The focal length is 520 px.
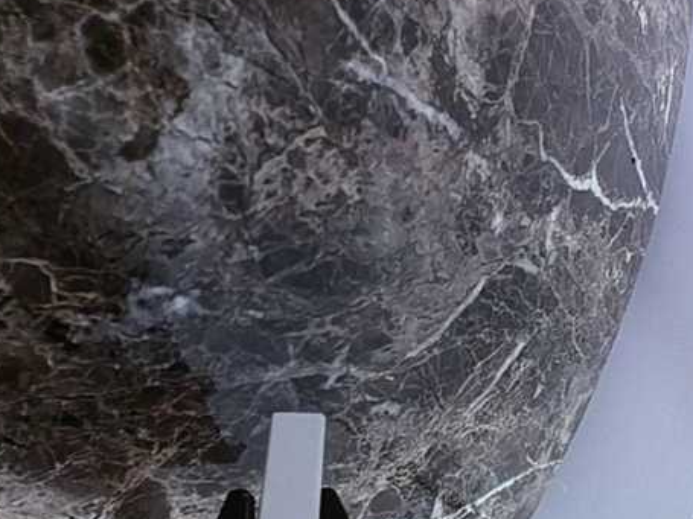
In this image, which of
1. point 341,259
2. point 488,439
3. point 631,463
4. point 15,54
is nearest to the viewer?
point 15,54

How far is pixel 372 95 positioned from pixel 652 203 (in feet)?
0.842

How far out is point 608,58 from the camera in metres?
0.208

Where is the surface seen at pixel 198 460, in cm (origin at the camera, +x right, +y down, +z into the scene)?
(-3.6, 5.1, 12.1)

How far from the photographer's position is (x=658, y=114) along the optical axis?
0.270 m

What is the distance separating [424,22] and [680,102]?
27.6 centimetres

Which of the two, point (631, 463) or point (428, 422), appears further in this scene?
point (631, 463)

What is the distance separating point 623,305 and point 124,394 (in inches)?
11.91

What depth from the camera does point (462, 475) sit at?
0.218m

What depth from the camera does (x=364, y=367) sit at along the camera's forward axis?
0.150m

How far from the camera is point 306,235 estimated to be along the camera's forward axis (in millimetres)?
122

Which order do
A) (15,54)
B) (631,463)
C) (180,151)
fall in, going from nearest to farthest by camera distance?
(15,54) → (180,151) → (631,463)

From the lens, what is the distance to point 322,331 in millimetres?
135

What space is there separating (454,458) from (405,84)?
0.500 ft

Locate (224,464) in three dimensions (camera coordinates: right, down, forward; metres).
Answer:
(-0.031, 0.054, 0.126)

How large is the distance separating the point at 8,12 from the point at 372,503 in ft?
0.601

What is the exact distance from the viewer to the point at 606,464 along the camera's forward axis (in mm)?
350

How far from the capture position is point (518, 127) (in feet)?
0.554

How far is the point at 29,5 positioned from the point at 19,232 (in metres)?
0.041

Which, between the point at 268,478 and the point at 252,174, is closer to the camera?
the point at 268,478

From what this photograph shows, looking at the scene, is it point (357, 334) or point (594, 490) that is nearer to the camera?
point (357, 334)

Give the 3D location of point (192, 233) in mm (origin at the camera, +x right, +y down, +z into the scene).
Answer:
(-31, -5, 103)

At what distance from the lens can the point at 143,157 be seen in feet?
0.302
